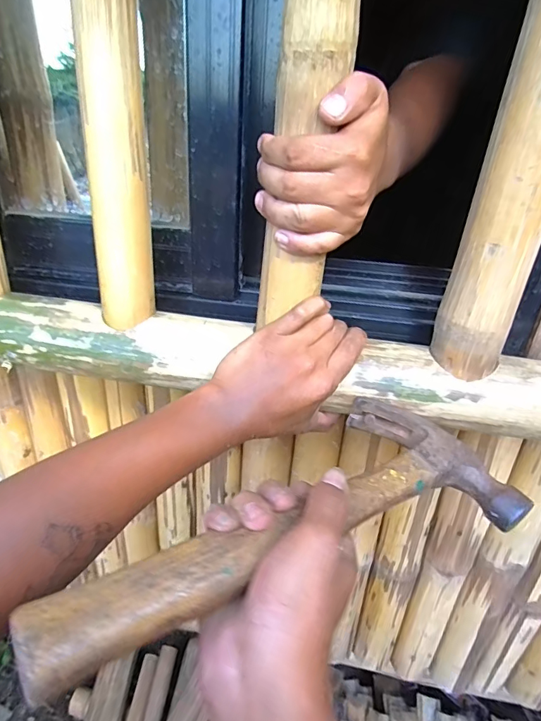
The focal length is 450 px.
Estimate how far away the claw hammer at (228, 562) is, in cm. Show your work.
Opposite edges: (20, 684), (526, 495)
Actual size parallel to the image plane ~ 31.9 cm
Apparent size = sqrt((526 - 20)**2 + (684 - 495)**2) = 540 px
Distance from the camera = focal length * actual size / apparent size = 450 * 31.9 / 540 = 26.6 cm
